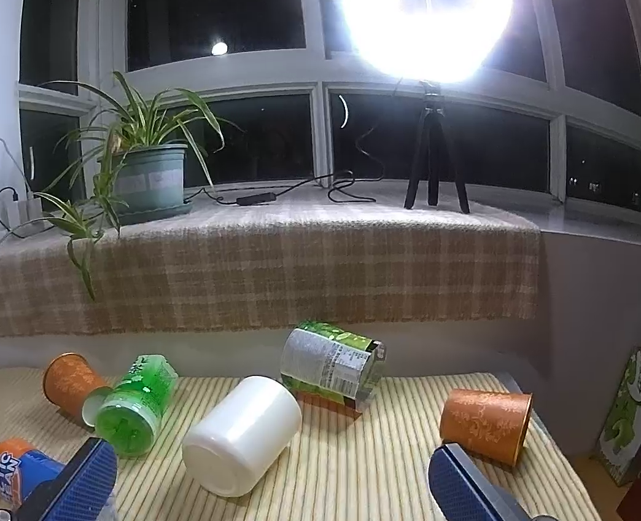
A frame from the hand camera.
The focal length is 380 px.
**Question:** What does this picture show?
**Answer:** It shows a gripper's view of cups and containers lying on a striped surface in front of a window ledge with a plant and a lamp.

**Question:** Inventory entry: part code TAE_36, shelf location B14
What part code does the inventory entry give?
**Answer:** The part code is TAE_36.

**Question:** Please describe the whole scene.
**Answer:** Several cups, bottles and containers lie on a striped surface, including two orange patterned cups, a white container and a green bottle-like item. Behind them, a plaid cloth covers a window ledge that holds a potted spider plant and a bright light on a tripod. The windows are dark, and two blue gripper fingers show at the bottom of the view.

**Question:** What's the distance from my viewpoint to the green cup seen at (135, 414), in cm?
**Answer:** 29.2

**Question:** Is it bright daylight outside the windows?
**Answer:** No, it is dark outside the windows.

